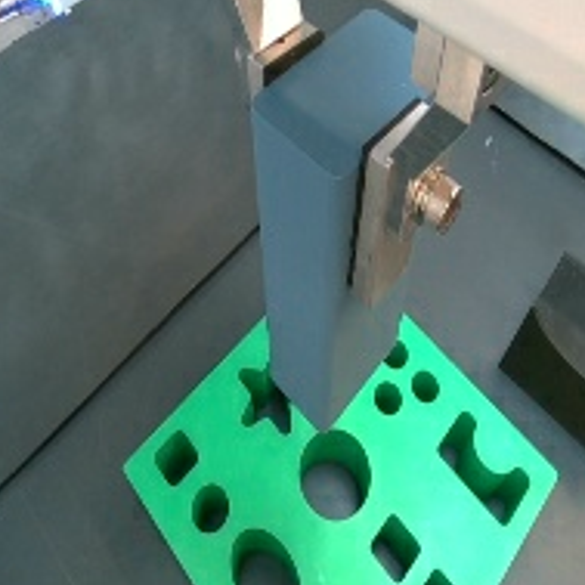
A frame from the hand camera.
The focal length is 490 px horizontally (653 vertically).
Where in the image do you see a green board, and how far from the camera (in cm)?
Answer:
column 342, row 493, 38.8 centimeters
